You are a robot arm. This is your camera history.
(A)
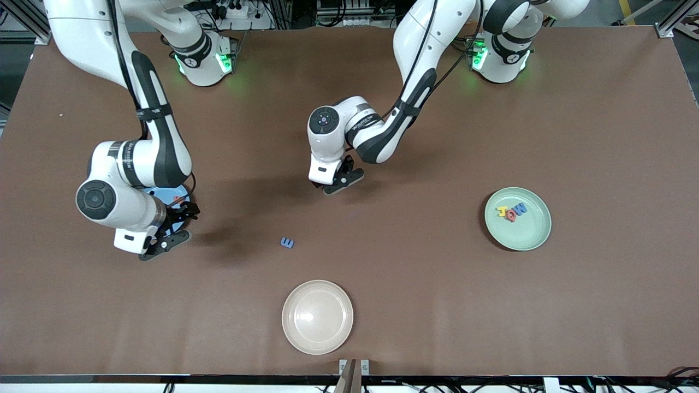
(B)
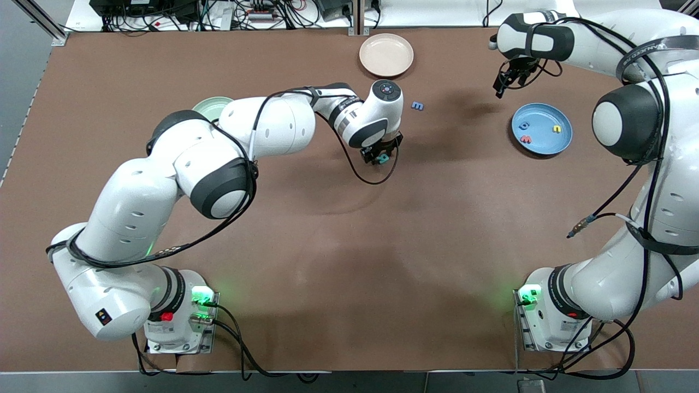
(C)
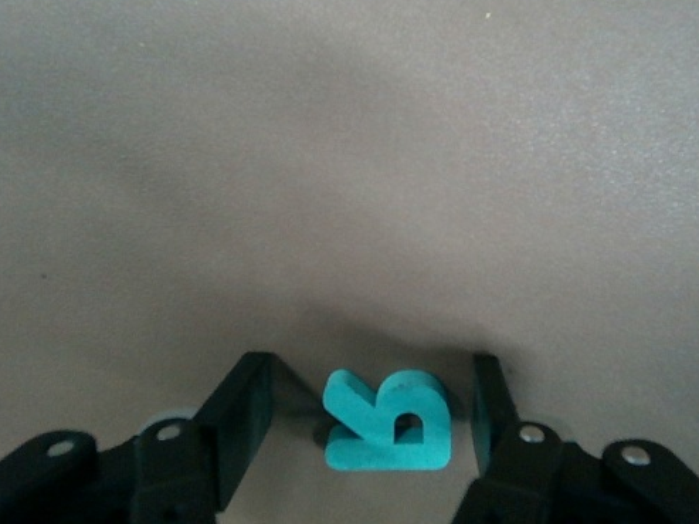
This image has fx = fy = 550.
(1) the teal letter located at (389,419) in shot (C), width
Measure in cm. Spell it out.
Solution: three centimetres
